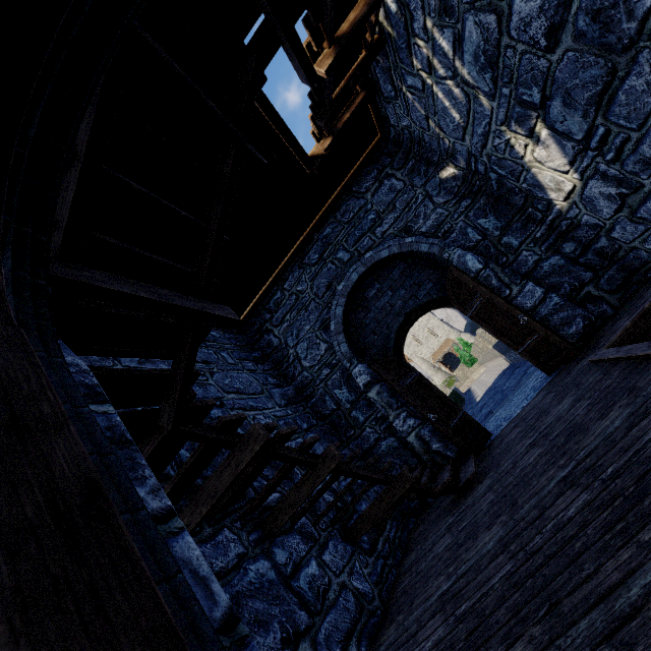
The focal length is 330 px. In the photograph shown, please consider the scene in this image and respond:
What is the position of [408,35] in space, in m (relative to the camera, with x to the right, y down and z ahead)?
(1.17, -4.11, 4.61)

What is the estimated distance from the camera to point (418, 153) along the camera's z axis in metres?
7.13

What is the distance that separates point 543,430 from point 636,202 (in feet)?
10.8

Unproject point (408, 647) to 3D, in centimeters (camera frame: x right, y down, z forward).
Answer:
(70, 271, 274)

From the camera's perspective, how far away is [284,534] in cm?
389

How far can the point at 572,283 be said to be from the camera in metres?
5.87

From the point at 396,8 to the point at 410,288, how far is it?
4650 millimetres

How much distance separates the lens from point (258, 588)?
10.2 feet

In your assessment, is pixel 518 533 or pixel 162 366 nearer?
pixel 518 533

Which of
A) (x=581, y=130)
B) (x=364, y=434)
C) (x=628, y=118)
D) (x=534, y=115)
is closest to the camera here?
(x=628, y=118)

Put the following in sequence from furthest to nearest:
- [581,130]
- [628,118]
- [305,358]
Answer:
[305,358] > [581,130] > [628,118]

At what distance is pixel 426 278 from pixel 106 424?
6.80 m

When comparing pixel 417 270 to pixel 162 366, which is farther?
pixel 417 270

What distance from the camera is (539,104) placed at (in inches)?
161

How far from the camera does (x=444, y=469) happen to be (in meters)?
5.71

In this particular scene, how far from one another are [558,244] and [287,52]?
18.4 ft

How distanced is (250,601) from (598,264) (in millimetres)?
7084

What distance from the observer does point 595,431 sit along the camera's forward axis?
2.90 metres

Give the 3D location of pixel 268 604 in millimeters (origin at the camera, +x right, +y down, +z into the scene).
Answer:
(-539, 2619, 3053)

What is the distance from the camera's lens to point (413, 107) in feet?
19.7

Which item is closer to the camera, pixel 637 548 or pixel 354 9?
pixel 637 548

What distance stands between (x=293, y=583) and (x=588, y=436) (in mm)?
3238

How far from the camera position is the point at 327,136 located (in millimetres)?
6363
